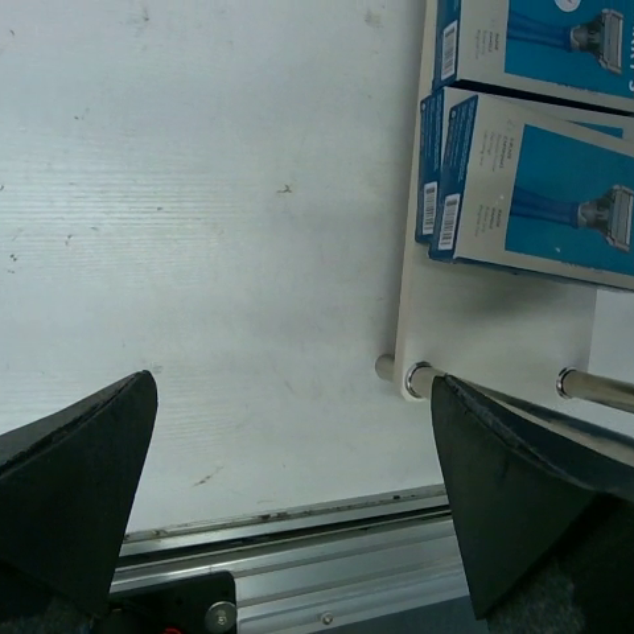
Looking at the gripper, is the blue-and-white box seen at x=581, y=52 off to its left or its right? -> right
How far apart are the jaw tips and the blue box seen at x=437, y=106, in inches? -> 12.3 in
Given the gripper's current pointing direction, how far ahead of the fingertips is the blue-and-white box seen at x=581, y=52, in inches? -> 13.8 in
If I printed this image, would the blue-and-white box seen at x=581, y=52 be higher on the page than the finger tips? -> yes
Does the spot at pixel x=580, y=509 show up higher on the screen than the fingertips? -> no
